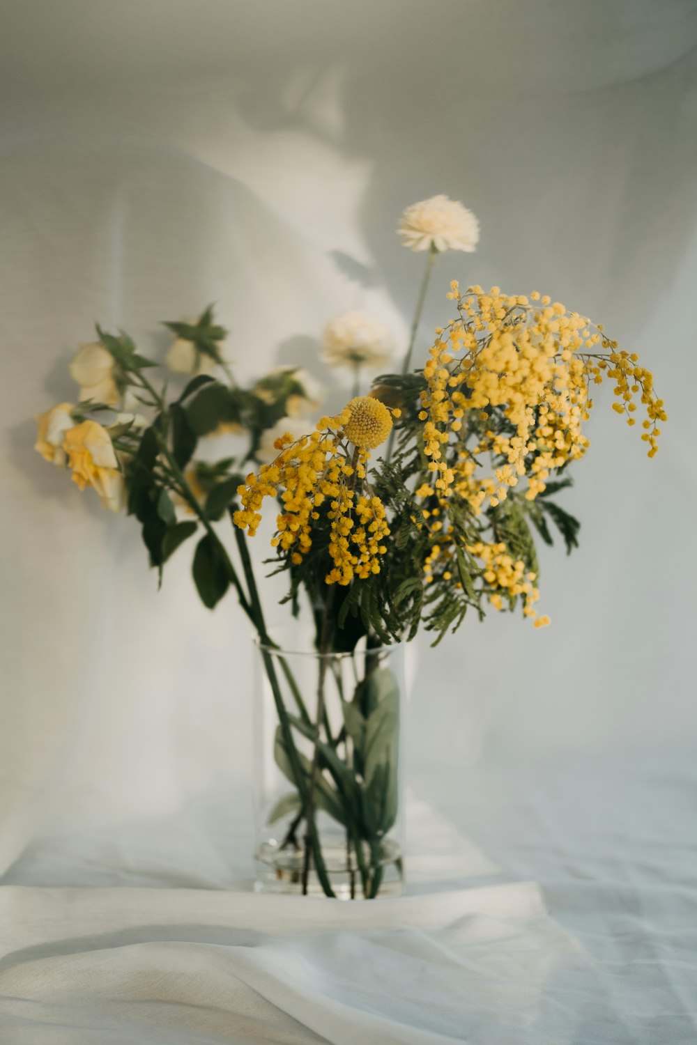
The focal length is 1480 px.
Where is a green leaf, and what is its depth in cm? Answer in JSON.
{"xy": [380, 754], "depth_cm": 106.8}
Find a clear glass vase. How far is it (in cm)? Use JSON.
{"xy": [330, 772], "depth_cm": 107.0}
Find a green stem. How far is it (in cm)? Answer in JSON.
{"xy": [284, 723], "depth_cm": 105.6}
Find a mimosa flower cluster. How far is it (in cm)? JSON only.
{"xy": [517, 391], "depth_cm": 91.0}
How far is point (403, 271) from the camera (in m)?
1.254
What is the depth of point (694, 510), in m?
1.296
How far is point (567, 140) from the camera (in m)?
1.232
